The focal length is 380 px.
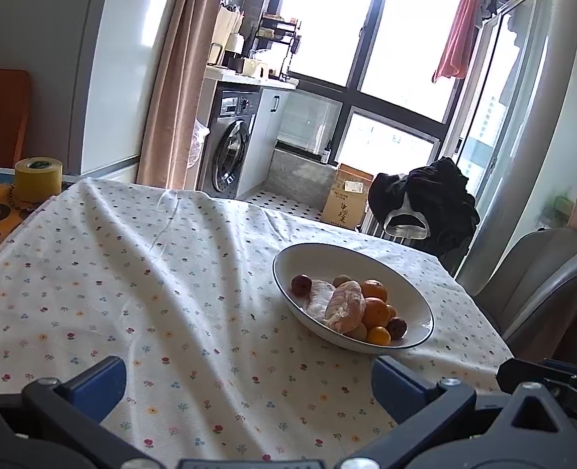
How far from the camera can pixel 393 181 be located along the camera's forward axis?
146.5 cm

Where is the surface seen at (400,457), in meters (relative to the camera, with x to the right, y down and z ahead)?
(0.023, 0.042, 0.060)

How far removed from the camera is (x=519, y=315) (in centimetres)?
99.3

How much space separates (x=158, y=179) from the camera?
1.363m

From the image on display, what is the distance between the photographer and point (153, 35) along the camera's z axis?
42.14 inches

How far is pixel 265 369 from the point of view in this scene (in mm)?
330

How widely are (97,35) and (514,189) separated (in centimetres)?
152.4

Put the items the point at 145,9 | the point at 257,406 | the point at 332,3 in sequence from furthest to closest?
1. the point at 332,3
2. the point at 145,9
3. the point at 257,406

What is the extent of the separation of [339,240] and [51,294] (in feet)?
1.577

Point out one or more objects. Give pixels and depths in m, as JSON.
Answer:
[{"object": "white bowl", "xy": [415, 302], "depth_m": 0.470}, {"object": "grey chair", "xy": [541, 277], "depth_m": 1.093}, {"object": "yellow tape roll", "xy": [37, 179], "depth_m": 0.469}]

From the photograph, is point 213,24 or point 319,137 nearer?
point 213,24

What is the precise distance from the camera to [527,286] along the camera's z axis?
45.09 inches

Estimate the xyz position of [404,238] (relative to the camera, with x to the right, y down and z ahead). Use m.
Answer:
(0.472, 0.010, 1.472)

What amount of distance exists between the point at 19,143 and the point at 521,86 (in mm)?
1998

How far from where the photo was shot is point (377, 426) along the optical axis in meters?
0.304

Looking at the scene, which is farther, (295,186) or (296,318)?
(295,186)

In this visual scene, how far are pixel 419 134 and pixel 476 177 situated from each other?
0.909 meters

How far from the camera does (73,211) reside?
46.9cm
